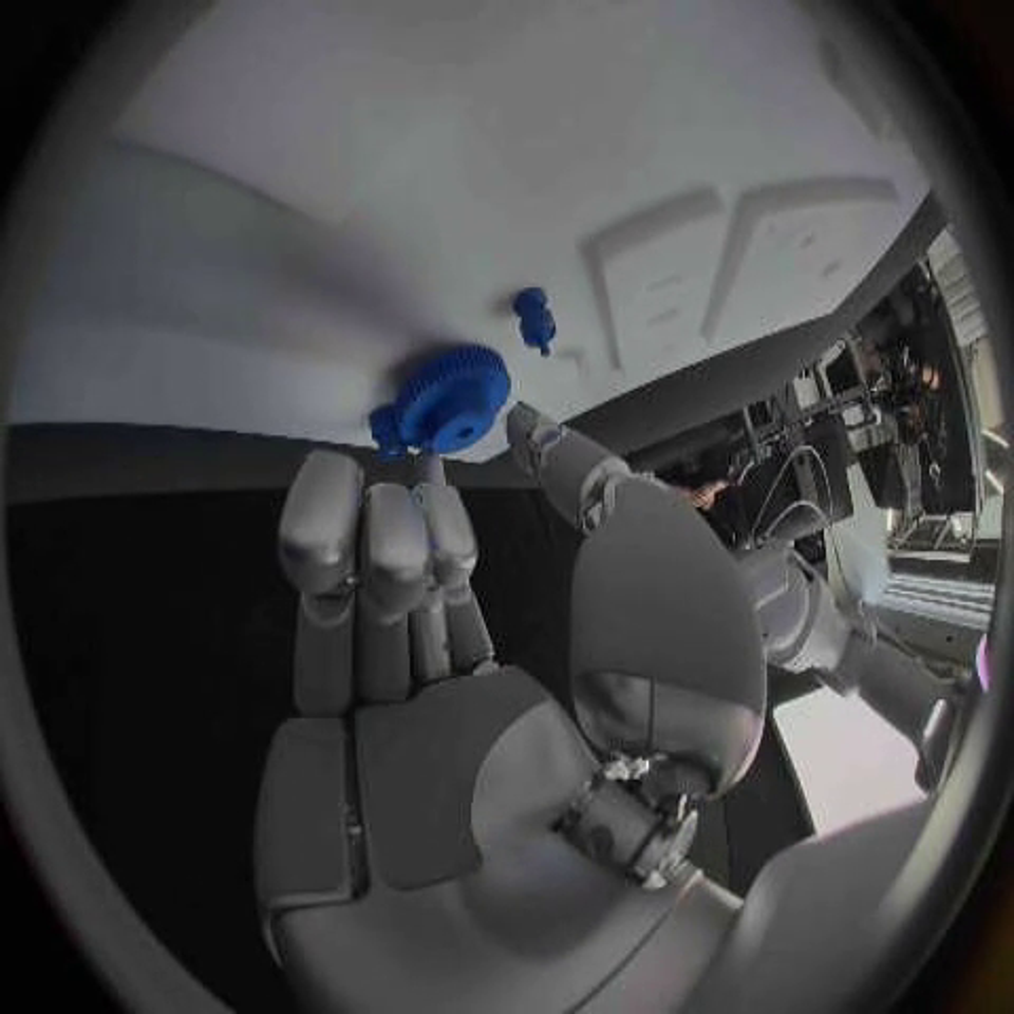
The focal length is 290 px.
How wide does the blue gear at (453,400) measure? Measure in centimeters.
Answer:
4.1 centimeters wide.
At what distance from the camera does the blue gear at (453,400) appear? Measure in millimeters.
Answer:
127 millimeters or so.
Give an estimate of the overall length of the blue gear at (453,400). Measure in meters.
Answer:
It's 0.074 meters long.
